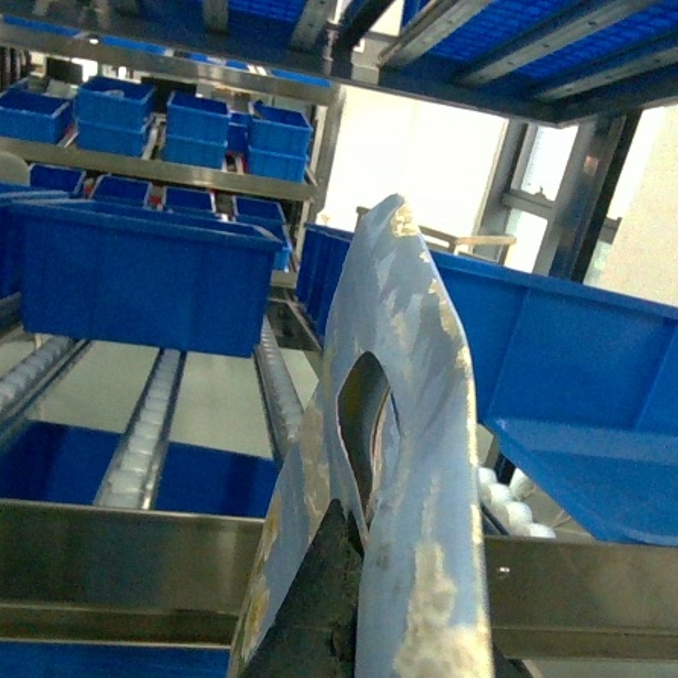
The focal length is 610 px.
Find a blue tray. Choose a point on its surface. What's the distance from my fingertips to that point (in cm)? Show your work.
Where the fingertips would meet: at (361, 515), depth ≈ 10.1 cm
Blue tray: at (114, 272), depth ≈ 74.2 cm
Ahead = object depth - fingertip depth = 74.2 - 10.1 = 64.1 cm
Right of the fingertips ≈ -24.5 cm
Down from the fingertips ≈ -15.1 cm
Total distance = √(ahead² + right² + down²) = √(64.1² + (-24.5)² + (-15.1)²) = 70.3 cm
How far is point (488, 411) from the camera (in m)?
0.602
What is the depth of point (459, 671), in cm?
6.0
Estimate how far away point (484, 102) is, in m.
1.096
